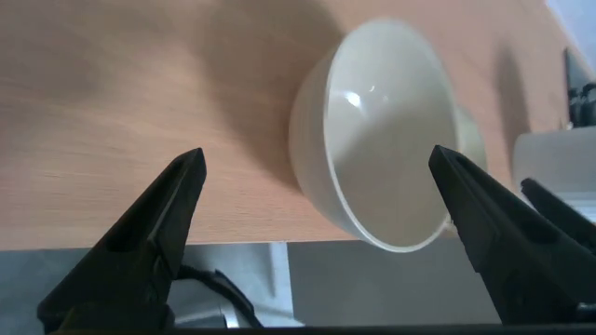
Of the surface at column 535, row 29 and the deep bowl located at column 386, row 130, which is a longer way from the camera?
the surface at column 535, row 29

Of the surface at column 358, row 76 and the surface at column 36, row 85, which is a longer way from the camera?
the surface at column 358, row 76

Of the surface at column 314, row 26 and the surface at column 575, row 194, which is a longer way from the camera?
the surface at column 575, row 194

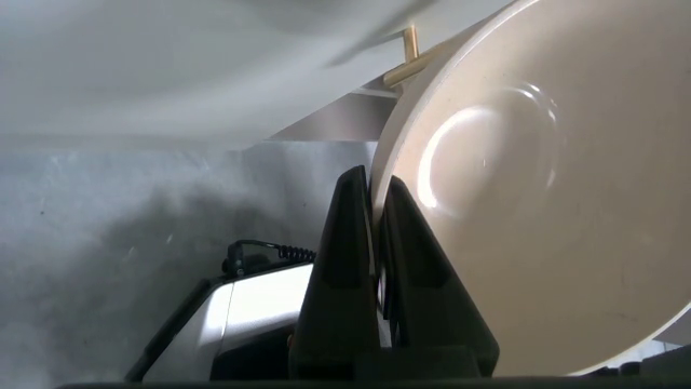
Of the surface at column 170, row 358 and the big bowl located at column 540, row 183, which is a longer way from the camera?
the surface at column 170, row 358

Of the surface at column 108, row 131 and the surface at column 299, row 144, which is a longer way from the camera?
the surface at column 299, row 144

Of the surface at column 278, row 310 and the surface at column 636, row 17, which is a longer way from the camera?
the surface at column 278, row 310

